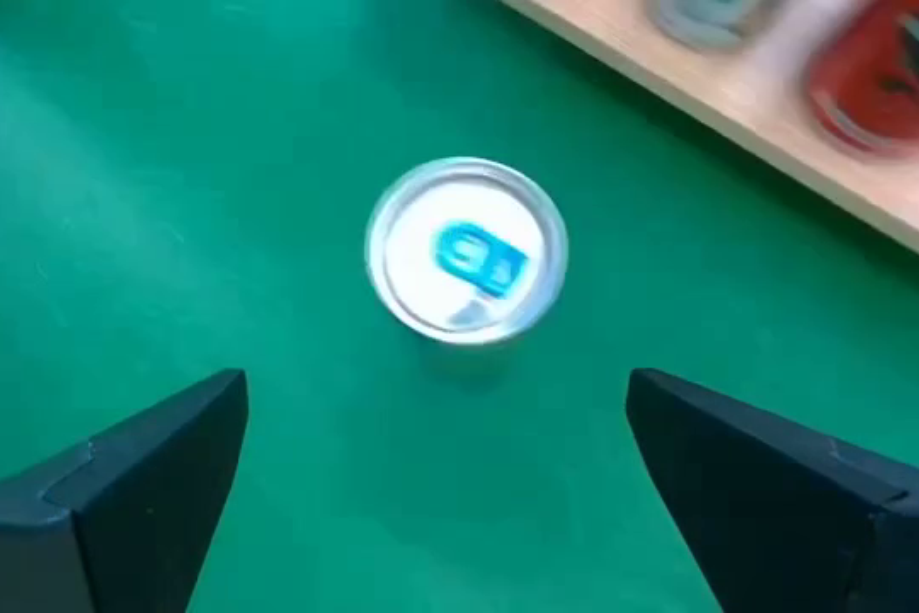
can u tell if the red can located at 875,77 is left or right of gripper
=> right
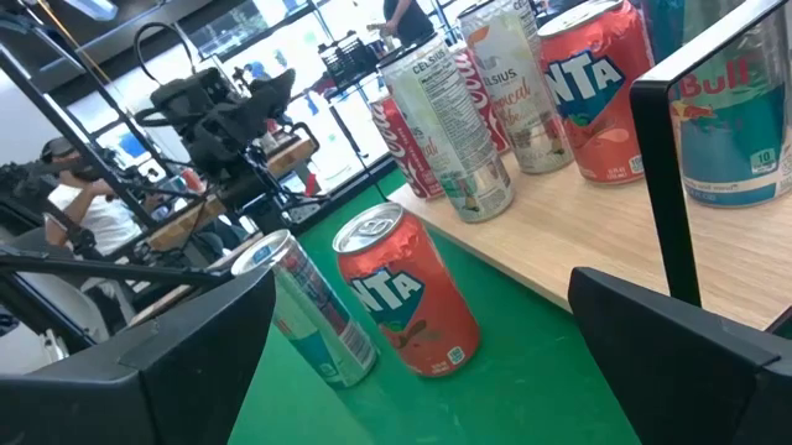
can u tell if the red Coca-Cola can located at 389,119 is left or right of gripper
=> left
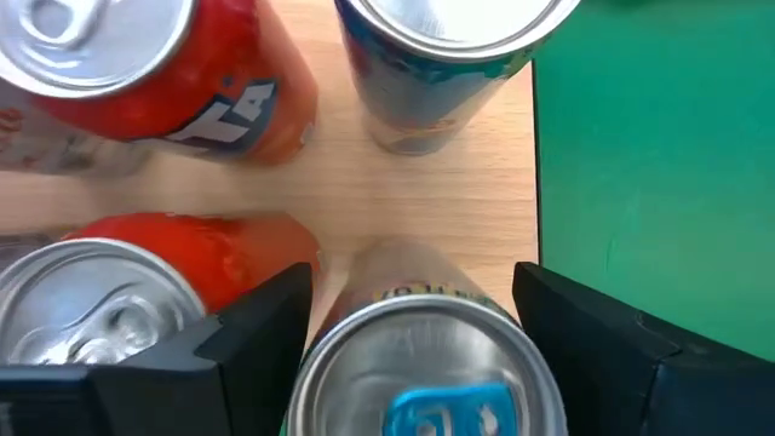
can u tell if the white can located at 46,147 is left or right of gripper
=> left
